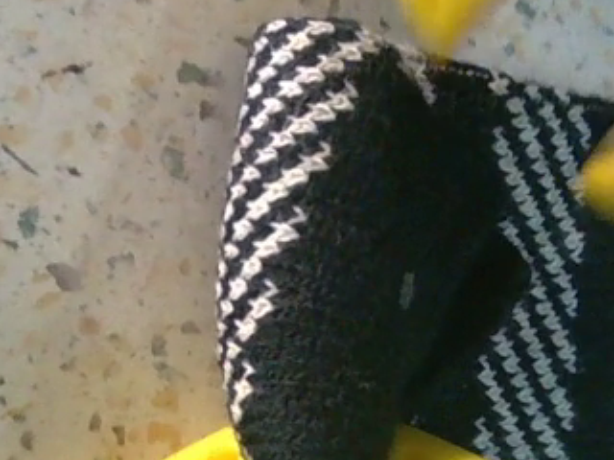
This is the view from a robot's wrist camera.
<question>the depth at the surface at (x=401, y=0)? Use mm. Just the number.</question>
<answer>106</answer>
<question>Determine whether the surface at (x=354, y=426) is positioned farther from the camera than the surface at (x=438, y=365).</question>
<answer>Nope</answer>
<question>So how far away from us is the surface at (x=611, y=85) in this picture? Use mm. Just the number.</question>
<answer>122</answer>
<question>Could you estimate how far the surface at (x=330, y=290) is from the camera? Use mm. Just the number.</question>
<answer>78</answer>
<question>Along the viewing direction, how far away is the surface at (x=302, y=27)? Use mm. Just the number.</question>
<answer>86</answer>
<question>Tell me the distance between the camera and the surface at (x=152, y=430). Use mm. Just the number.</question>
<answer>94</answer>
